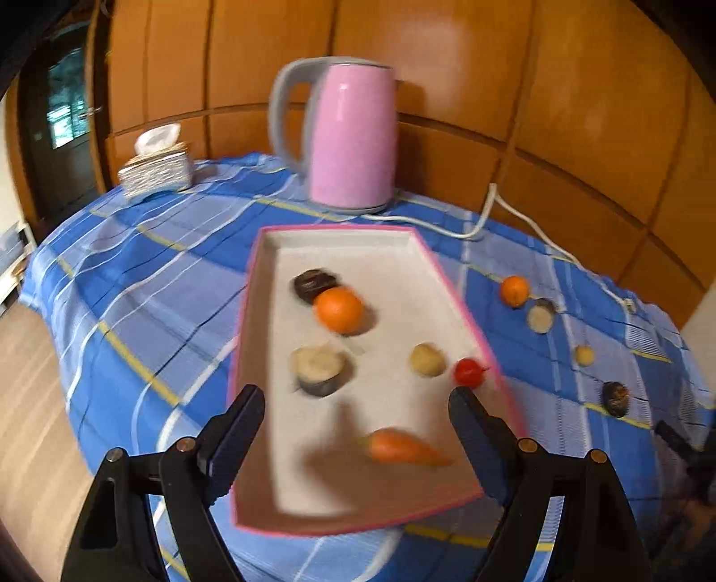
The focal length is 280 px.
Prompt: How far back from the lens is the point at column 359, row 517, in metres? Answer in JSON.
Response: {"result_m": 0.130}

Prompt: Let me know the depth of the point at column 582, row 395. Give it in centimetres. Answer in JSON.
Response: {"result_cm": 21.2}

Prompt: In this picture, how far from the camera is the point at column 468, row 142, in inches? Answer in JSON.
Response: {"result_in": 16.3}

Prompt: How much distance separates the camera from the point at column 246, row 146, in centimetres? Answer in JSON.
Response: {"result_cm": 58.5}

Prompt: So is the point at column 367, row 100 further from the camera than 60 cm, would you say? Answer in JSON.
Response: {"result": false}

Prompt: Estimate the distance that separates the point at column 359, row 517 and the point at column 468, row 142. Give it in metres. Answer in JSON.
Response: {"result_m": 0.562}

